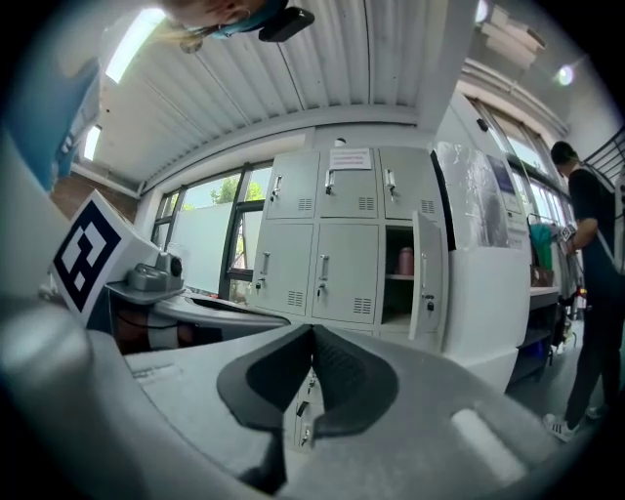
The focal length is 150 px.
What's the straight distance from the grey lockers at x=322, y=249 over to point x=390, y=158, in centimetres? A rough figure will do. Answer in JSON.
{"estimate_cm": 60}
Point x=256, y=148 and point x=316, y=199: distance, in centimetres? A rough figure will do. Answer in JSON.
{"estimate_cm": 161}
Which has the larger depth value, point x=330, y=353 or point x=302, y=245? Answer in JSON.
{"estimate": "point x=302, y=245"}
Point to the pink bottle, then give the depth in centimetres. Answer in JSON.
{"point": [404, 261], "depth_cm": 64}
